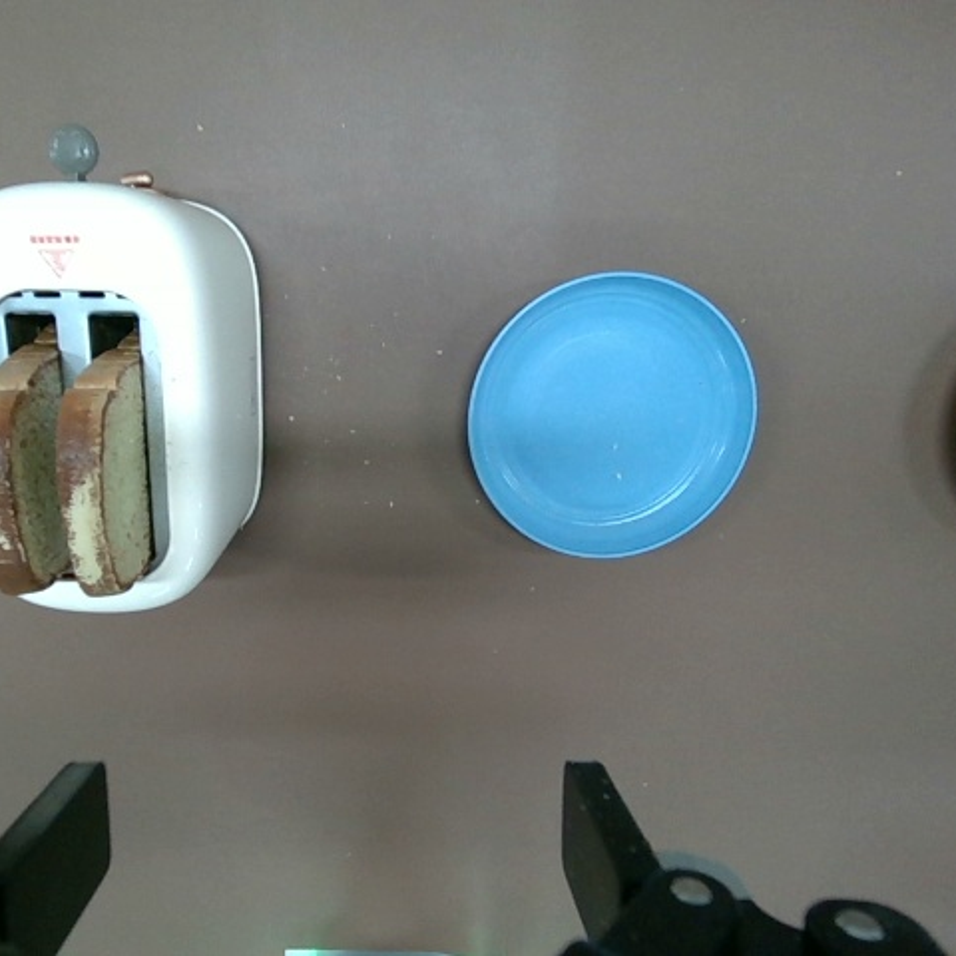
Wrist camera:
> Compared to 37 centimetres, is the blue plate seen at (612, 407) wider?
no
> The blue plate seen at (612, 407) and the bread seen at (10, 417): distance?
Close to 38.9 centimetres.
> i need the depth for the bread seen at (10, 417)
33.0 centimetres.
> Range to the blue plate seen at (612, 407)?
It's roughly 54.7 centimetres from the lens.
